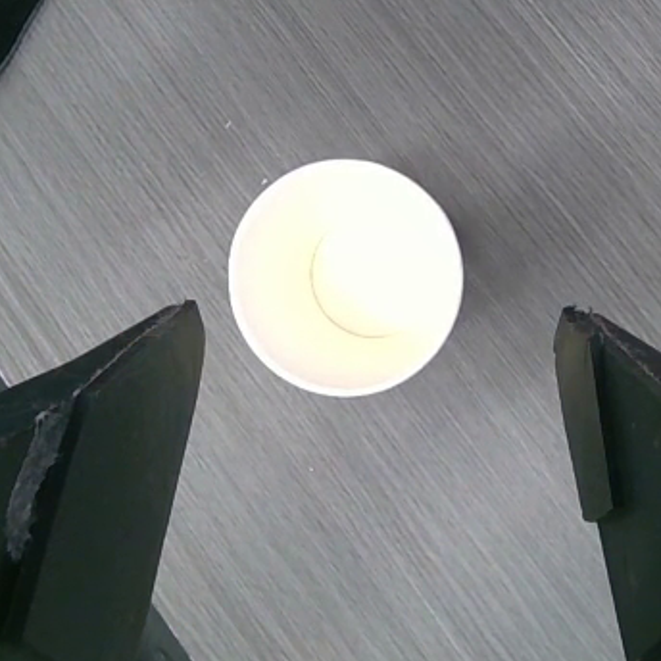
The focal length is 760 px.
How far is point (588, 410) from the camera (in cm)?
13.5
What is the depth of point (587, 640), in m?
0.356
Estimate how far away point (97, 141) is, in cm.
38.8
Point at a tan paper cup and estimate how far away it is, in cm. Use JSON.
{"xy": [346, 268], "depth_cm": 37.2}
